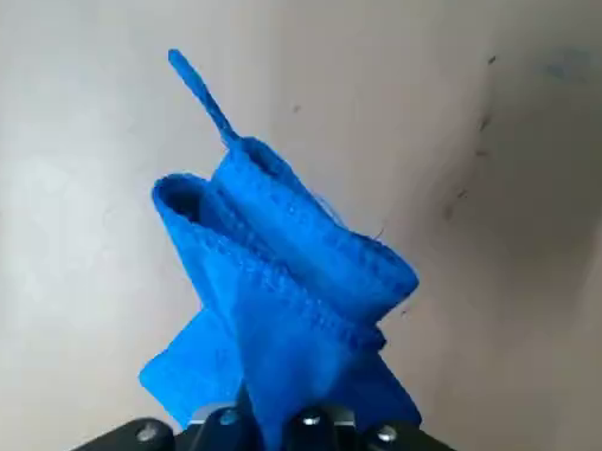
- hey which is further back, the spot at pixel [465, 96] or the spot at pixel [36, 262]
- the spot at pixel [36, 262]
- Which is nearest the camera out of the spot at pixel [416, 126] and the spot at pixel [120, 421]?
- the spot at pixel [416, 126]
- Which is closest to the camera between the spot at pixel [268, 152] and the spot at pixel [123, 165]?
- the spot at pixel [268, 152]
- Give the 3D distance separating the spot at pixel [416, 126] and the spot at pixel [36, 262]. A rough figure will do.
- approximately 30 centimetres
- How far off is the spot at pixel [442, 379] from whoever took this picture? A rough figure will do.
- approximately 33 centimetres
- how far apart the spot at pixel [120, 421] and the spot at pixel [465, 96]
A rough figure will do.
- approximately 36 centimetres
